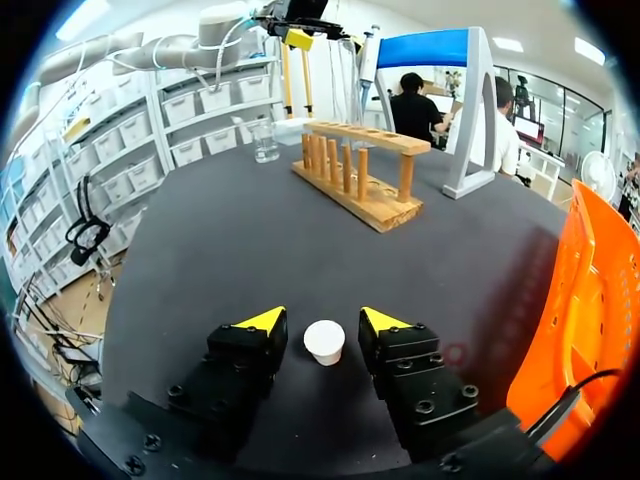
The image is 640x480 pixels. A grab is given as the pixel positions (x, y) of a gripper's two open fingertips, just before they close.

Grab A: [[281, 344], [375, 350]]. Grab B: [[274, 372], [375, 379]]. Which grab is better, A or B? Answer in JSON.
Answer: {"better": "A", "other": "slips"}

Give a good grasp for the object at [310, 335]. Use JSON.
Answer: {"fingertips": [[291, 356], [362, 341]]}

